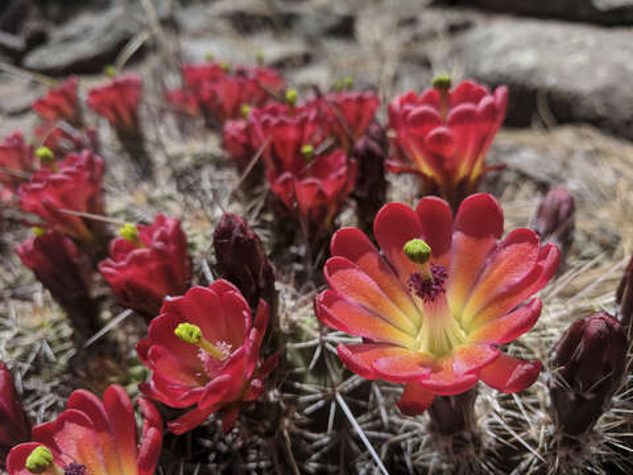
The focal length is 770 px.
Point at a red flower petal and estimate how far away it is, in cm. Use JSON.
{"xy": [472, 244], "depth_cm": 17.1}
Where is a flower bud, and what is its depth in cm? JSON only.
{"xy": [586, 371], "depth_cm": 16.3}
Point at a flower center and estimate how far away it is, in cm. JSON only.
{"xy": [431, 302], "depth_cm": 16.4}
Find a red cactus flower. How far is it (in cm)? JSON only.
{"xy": [437, 297], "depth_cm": 16.5}
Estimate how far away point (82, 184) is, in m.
0.21
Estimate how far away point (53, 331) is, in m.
0.22
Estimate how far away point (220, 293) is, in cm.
16.6
